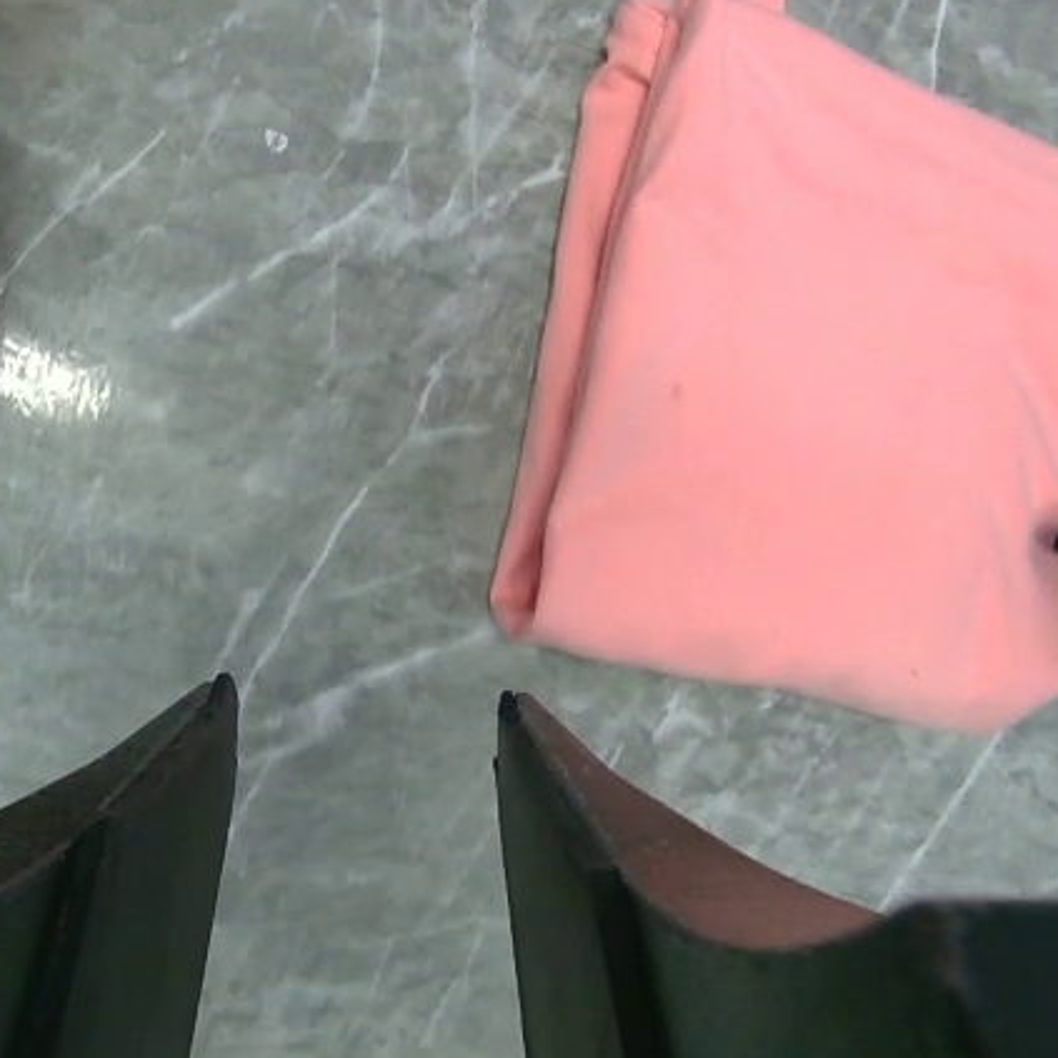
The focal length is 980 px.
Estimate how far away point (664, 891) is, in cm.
7.5
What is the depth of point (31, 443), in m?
0.289
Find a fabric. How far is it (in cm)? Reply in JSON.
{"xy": [849, 311], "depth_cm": 33.8}
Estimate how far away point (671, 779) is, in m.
0.373
